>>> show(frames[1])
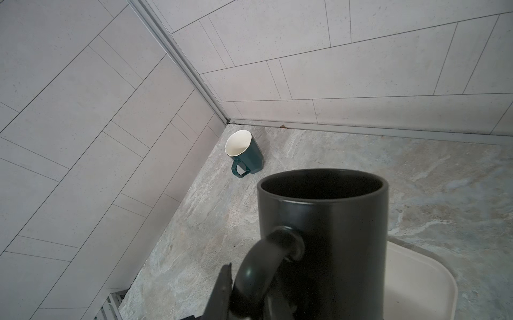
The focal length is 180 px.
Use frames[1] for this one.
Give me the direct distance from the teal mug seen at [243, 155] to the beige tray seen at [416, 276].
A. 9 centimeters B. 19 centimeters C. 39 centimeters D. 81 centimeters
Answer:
C. 39 centimeters
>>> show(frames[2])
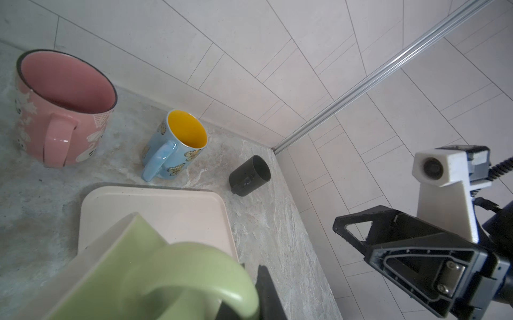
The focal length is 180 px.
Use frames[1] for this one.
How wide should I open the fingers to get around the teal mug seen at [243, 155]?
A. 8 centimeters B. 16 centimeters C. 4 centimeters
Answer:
A. 8 centimeters
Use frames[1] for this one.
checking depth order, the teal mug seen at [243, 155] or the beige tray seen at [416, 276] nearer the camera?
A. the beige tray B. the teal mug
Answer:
A. the beige tray
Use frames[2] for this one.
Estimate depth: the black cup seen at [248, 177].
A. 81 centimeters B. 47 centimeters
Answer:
B. 47 centimeters
